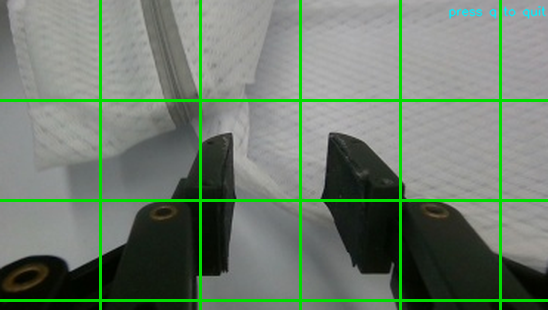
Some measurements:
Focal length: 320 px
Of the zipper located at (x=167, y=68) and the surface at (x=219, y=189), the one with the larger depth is the zipper located at (x=167, y=68).
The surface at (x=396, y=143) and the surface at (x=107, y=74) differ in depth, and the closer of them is the surface at (x=107, y=74).
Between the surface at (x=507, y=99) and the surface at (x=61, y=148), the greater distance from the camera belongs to the surface at (x=507, y=99).
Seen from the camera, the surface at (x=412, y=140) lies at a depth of 16.3 centimeters.
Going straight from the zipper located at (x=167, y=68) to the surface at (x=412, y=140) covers 12.1 centimeters.
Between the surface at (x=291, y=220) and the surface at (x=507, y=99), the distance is 12.7 centimeters.
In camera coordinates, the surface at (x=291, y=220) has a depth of 14.7 centimeters.
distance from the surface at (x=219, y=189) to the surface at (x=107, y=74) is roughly 8.3 centimeters
